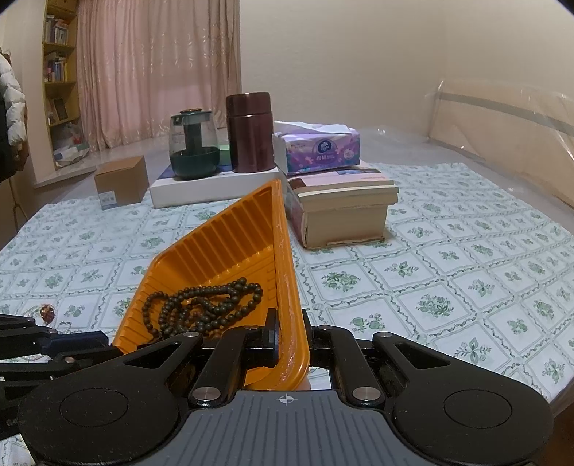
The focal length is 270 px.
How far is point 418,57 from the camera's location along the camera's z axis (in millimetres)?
1303

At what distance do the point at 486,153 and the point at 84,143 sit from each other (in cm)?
277.6

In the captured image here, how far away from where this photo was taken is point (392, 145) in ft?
3.881

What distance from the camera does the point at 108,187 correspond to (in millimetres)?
598

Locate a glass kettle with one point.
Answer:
(194,147)

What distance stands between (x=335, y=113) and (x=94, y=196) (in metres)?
1.254

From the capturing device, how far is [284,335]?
0.099m

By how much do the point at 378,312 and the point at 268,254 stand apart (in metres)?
0.149

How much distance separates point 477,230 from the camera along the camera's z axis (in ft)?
1.556

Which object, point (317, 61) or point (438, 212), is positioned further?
point (317, 61)

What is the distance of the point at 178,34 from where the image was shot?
62.77 inches

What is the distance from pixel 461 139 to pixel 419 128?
321mm

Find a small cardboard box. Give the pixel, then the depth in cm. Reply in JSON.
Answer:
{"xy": [121, 182], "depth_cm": 60.6}

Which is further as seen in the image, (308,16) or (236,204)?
(308,16)

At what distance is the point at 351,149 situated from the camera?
43.9cm

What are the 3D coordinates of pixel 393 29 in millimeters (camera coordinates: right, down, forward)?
(636, -1242, 1210)

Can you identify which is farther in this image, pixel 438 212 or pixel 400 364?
pixel 438 212

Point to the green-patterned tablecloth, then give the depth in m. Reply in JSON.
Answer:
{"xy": [451, 275], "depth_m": 0.352}

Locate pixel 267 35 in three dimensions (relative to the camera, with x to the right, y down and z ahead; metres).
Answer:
(-0.102, -1.042, 1.160)

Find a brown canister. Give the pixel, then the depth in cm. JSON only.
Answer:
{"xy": [250, 133], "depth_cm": 59.2}

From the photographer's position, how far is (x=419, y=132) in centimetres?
154.8

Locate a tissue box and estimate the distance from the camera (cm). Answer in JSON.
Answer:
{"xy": [318, 147], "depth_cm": 42.3}
